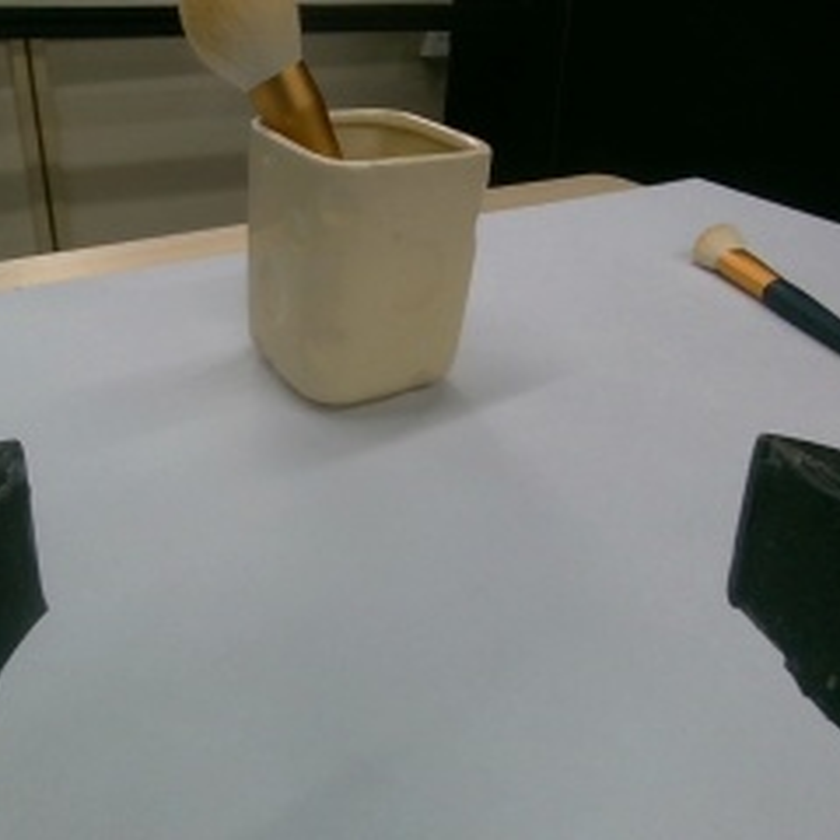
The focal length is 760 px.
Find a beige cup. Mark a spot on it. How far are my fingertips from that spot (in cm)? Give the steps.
Where the fingertips would meet: at (373, 470), depth: about 11.4 cm
Beige cup: at (362, 222), depth: about 28.3 cm
Ahead = object depth - fingertip depth = 28.3 - 11.4 = 16.9 cm
Right of the fingertips: about 1.0 cm
Down from the fingertips: about -8.1 cm
Total distance = sqrt(ahead^2 + right^2 + down^2) = sqrt(16.9^2 + 1.0^2 + (-8.1)^2) = 18.8 cm
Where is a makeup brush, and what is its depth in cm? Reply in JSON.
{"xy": [264, 64], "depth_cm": 29.3}
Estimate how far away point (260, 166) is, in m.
0.311
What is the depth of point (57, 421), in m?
0.319
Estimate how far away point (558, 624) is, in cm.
23.9
